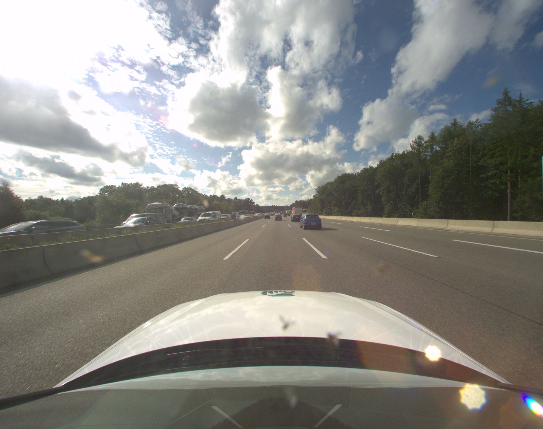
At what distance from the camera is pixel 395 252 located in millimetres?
7717

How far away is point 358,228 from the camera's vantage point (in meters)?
19.7

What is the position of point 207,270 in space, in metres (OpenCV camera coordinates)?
(-1.88, 1.57, 5.61)

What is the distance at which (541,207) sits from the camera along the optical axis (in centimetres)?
3619

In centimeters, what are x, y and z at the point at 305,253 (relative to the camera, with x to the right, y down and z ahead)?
(115, 153, 786)

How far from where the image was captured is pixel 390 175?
234 ft

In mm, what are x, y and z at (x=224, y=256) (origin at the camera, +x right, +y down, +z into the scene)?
(-1862, 1577, 7496)

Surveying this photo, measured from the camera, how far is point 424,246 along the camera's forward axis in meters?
8.81

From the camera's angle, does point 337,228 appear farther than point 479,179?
No

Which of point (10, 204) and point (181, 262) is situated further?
point (10, 204)

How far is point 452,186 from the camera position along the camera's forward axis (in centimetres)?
4521

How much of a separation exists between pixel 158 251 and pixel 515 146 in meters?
54.7

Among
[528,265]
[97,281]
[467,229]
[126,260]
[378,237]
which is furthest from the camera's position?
[467,229]

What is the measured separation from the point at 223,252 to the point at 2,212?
121 ft

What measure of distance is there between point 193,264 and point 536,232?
57.5 ft

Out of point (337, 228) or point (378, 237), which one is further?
point (337, 228)

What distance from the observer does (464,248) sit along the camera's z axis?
811 centimetres

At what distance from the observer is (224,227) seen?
23.4 m

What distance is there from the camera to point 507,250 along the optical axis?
7.57 meters

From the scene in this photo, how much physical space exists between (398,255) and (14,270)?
10.7m

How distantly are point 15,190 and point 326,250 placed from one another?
43.2 meters

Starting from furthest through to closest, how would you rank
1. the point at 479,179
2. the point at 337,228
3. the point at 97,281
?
the point at 479,179 > the point at 337,228 > the point at 97,281

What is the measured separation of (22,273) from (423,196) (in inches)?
3031
